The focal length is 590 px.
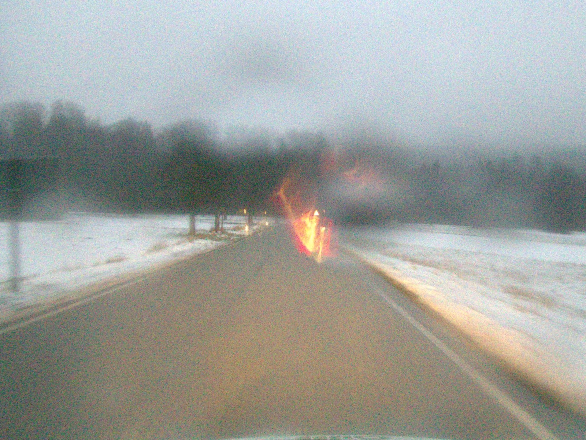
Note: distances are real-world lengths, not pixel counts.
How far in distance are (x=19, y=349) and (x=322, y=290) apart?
662 cm

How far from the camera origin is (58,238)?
34179 mm

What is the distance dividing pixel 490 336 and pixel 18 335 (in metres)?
6.26

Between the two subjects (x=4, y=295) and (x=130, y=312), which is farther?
(x=4, y=295)

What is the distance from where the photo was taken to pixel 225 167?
43686 millimetres

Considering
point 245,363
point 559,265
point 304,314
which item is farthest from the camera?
point 559,265

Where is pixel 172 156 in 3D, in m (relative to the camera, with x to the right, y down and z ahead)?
(-8.31, -4.20, 41.06)

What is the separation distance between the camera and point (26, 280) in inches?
636

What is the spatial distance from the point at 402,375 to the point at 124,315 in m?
5.34

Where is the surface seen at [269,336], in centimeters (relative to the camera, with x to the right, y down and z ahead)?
(-32, 146, 780)

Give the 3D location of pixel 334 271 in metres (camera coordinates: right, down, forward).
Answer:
(1.26, 1.48, 17.82)

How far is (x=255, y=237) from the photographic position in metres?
52.5

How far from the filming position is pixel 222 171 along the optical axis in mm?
43172

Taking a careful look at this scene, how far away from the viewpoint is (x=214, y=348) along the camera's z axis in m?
7.16

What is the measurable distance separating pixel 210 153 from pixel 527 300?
101 ft

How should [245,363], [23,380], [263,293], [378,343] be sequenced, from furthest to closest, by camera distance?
[263,293] → [378,343] → [245,363] → [23,380]

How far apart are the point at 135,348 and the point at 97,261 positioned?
16501mm

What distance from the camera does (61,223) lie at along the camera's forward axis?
48.9 ft

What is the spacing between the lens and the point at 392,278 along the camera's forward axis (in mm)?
15196

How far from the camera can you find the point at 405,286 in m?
13.4

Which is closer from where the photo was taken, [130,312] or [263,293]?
[130,312]

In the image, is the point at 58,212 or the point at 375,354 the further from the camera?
the point at 58,212

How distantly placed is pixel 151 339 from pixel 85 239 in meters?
29.2
